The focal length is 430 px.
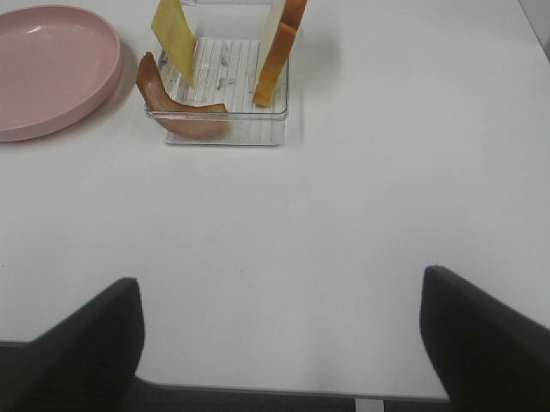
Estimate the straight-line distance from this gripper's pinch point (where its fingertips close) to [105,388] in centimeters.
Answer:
4.7

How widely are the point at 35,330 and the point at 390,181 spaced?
32.1 centimetres

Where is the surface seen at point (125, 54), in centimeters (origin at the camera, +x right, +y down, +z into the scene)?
(-17.7, -16.1, 51.5)

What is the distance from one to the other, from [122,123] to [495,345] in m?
0.431

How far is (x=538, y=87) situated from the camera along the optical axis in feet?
1.552

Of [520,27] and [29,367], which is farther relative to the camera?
[520,27]

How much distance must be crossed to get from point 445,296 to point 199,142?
13.96 inches

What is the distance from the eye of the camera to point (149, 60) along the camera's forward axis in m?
0.396

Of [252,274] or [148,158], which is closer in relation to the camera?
[252,274]

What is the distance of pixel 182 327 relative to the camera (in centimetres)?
32.9

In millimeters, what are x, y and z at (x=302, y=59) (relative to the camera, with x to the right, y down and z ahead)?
(32, -153, 505)

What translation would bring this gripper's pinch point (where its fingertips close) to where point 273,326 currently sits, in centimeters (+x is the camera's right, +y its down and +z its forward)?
(-0.1, 7.3, 20.8)

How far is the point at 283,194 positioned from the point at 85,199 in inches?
7.16

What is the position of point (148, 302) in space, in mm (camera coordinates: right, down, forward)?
(-100, 89, 341)

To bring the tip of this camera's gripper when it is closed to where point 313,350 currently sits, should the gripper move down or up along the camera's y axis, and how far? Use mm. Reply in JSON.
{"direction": "down", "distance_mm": 87}

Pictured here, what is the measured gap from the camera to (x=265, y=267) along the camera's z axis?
35.6 centimetres

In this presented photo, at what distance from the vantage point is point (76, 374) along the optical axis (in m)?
0.083

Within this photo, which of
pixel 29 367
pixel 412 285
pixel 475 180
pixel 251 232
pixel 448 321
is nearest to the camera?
pixel 29 367

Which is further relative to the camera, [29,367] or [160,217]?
[160,217]

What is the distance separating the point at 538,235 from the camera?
0.370m

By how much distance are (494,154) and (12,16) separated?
1.849 feet

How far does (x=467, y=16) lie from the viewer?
54.5 centimetres

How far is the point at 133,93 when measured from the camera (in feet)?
1.567

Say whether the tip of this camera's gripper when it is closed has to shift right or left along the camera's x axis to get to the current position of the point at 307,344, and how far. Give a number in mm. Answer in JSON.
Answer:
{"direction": "right", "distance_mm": 24}

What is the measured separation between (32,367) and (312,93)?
42.8cm

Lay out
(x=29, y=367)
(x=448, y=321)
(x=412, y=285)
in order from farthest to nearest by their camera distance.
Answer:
(x=412, y=285) > (x=448, y=321) > (x=29, y=367)

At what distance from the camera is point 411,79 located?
483 mm
